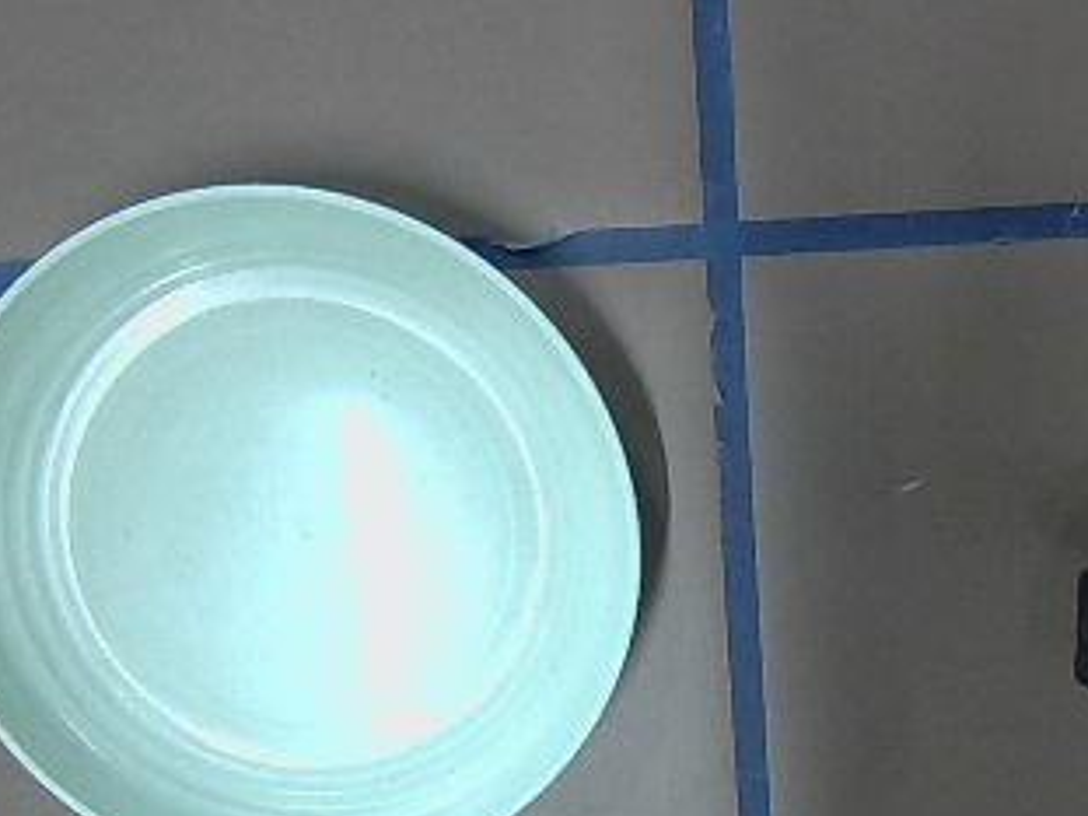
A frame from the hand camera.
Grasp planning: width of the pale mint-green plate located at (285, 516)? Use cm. Close to 19.9 centimeters.
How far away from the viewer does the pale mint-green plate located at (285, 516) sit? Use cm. 47.0 centimeters, roughly.
